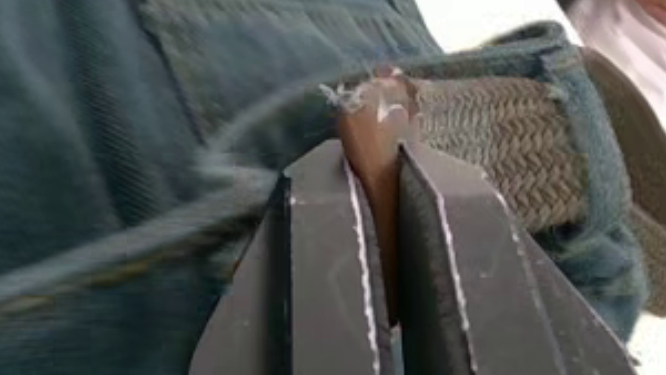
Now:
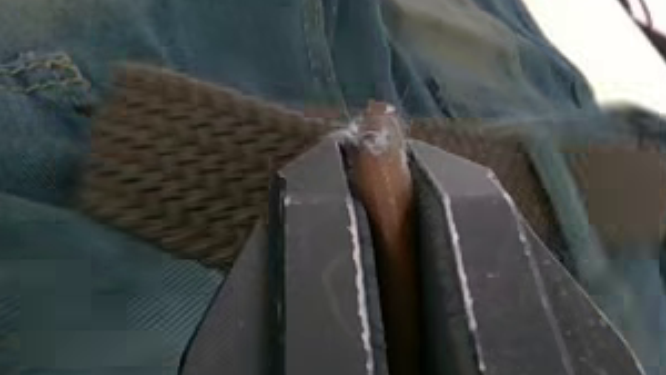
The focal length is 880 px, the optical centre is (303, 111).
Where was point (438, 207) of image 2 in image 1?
on the gripper
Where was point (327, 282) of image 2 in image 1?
on the gripper
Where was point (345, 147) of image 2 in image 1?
on the gripper
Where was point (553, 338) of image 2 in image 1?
on the gripper
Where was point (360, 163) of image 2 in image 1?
on the gripper
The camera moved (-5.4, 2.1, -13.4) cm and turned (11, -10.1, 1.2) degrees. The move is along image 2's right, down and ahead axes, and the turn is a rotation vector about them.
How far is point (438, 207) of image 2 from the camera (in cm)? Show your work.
In image 1: it moves with the camera, so can't triangulate
Depth ≈ 7.9 cm
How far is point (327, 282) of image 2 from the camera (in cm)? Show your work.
In image 1: it moves with the camera, so can't triangulate
Depth ≈ 6.9 cm
